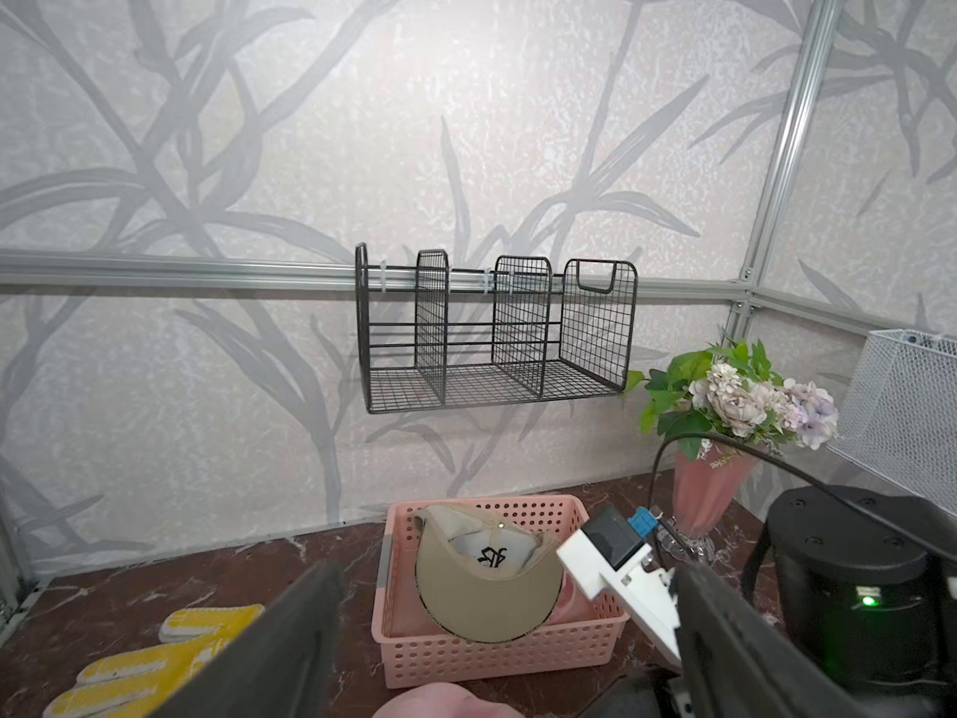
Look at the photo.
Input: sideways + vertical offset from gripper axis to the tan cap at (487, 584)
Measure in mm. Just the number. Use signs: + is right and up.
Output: (-21, -345)
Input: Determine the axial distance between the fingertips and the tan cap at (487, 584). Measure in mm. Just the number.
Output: 244
